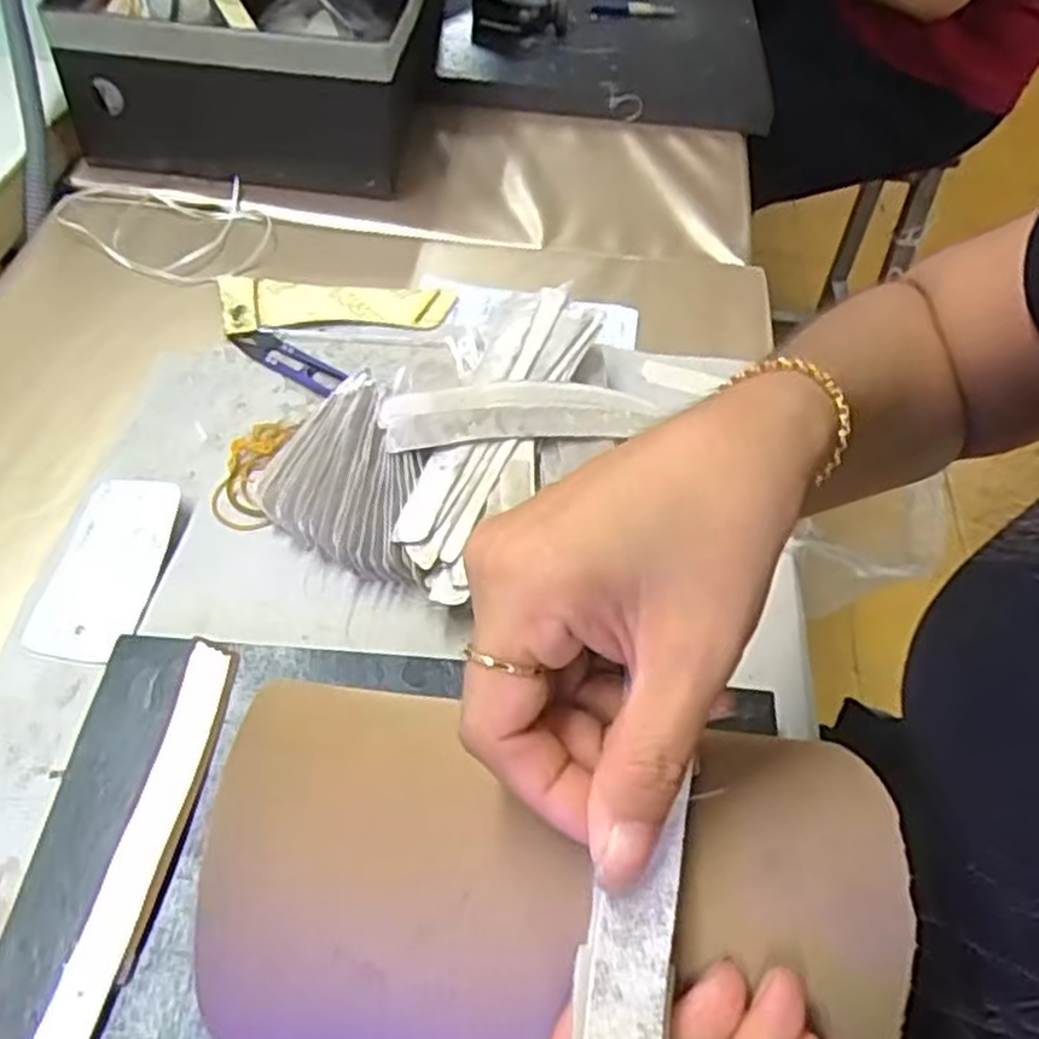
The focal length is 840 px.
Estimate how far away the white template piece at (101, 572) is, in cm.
43.7
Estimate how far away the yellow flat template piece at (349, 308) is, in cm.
56.8
